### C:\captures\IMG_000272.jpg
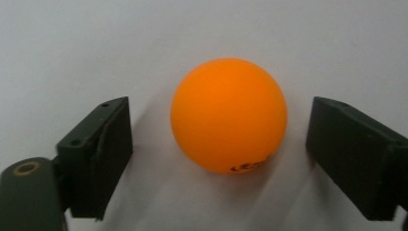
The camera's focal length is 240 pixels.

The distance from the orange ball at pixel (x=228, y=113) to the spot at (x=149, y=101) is 0.052 m.
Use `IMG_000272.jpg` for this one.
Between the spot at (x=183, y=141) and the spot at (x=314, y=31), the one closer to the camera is the spot at (x=183, y=141).
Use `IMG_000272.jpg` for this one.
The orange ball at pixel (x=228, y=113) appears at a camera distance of 0.072 m.
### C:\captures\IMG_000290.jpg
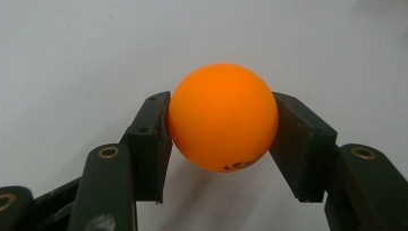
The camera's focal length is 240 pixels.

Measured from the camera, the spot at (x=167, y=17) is 0.180 m away.
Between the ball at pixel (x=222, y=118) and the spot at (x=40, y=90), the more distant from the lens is the spot at (x=40, y=90).
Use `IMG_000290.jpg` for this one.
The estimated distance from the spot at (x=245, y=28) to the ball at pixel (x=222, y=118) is 0.131 m.
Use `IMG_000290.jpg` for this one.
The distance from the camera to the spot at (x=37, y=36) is 0.163 m.
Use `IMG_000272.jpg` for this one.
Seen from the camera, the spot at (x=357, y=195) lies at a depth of 0.071 m.
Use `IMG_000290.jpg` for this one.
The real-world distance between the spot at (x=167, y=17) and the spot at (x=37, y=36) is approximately 0.092 m.
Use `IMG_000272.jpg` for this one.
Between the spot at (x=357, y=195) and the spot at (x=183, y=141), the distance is 0.053 m.
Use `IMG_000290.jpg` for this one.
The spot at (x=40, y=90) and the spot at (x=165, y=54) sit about 0.080 m from each other.
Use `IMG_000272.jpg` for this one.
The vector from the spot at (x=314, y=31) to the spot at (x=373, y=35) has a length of 0.030 m.
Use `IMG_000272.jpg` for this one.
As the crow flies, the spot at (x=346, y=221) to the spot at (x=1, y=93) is 0.160 m.
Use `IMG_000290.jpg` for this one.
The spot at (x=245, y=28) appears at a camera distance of 0.181 m.
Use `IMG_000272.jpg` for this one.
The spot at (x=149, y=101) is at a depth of 0.112 m.
